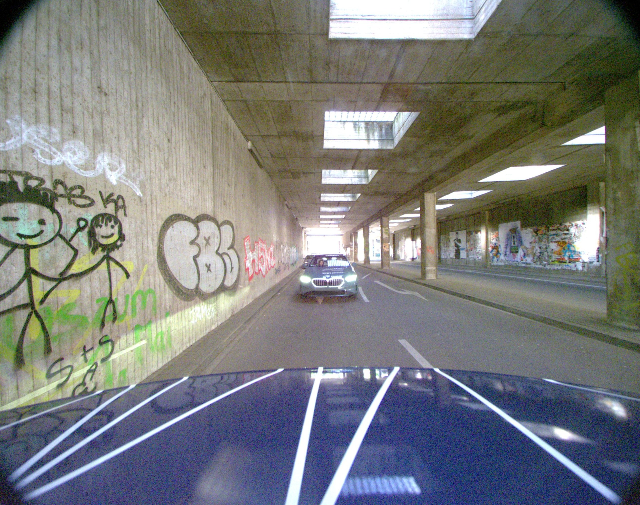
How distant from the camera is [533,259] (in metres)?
14.1

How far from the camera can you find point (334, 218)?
22.4 metres

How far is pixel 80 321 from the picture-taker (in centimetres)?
200

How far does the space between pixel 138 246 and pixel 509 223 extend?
66.4 feet

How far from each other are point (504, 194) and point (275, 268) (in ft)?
46.6

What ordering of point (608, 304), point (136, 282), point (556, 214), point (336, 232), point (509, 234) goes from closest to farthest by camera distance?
point (136, 282) < point (608, 304) < point (556, 214) < point (509, 234) < point (336, 232)

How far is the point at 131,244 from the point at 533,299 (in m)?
9.92

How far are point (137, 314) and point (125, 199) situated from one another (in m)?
1.31

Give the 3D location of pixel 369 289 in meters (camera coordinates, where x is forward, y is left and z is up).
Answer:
(9.82, -2.11, -1.52)

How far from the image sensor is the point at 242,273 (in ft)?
20.6

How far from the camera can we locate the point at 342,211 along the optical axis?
61.0 feet

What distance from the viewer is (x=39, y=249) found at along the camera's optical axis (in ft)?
5.62

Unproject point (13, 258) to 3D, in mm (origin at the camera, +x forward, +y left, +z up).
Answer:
(1559, 2132, -25)

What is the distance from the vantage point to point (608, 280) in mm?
3843

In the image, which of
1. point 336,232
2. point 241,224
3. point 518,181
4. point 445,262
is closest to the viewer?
point 241,224

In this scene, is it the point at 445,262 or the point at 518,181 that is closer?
the point at 518,181

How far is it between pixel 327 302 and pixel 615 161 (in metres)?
6.84

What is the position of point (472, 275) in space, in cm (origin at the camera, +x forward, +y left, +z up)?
(1432, -961, -128)

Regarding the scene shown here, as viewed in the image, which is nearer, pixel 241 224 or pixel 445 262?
pixel 241 224

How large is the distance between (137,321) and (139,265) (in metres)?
0.65

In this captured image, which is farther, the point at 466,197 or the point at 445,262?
the point at 445,262

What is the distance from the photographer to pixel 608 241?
12.6 ft

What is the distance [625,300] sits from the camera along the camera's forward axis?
12.0ft
